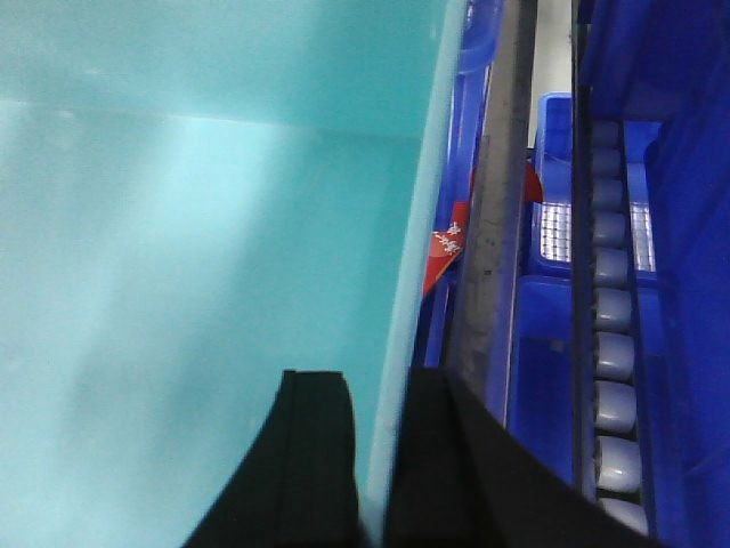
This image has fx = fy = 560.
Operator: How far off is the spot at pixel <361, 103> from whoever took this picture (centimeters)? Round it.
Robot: around 24 cm
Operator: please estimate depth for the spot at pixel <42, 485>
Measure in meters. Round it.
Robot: around 0.21 m
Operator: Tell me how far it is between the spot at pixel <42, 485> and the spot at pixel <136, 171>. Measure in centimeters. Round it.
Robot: around 13 cm
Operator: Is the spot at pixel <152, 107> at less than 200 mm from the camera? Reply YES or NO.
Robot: NO
